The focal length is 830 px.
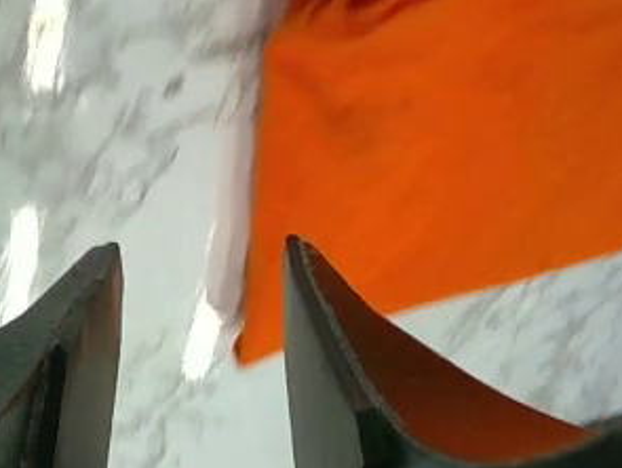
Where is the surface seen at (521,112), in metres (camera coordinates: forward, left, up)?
(0.313, -0.077, 0.045)

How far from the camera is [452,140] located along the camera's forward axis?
30.5 cm

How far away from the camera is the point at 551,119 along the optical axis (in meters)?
0.321

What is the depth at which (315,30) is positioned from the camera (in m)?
0.232

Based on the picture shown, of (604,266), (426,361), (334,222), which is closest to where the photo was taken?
(426,361)

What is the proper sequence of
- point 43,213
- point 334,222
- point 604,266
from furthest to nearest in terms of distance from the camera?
point 604,266
point 334,222
point 43,213

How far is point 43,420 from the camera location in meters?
0.076

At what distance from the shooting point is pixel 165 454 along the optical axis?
0.388 m

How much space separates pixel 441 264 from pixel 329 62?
0.129m

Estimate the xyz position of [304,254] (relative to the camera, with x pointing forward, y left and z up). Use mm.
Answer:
(134, 1, -3)

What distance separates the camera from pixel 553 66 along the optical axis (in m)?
0.302

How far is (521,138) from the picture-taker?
0.321 metres

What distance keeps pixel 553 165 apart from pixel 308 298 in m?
0.249

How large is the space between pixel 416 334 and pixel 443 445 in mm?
357

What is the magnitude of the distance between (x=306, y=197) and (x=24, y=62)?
4.31 inches

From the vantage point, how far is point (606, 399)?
0.603 metres

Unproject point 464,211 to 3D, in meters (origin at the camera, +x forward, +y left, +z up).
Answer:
(0.335, -0.060, 0.009)

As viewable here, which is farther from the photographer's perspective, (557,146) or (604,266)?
(604,266)

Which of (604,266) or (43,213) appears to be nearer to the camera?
(43,213)

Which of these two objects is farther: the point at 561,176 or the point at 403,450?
the point at 561,176

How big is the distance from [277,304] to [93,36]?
0.135 meters

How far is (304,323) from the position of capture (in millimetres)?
110

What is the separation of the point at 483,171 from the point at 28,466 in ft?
0.900
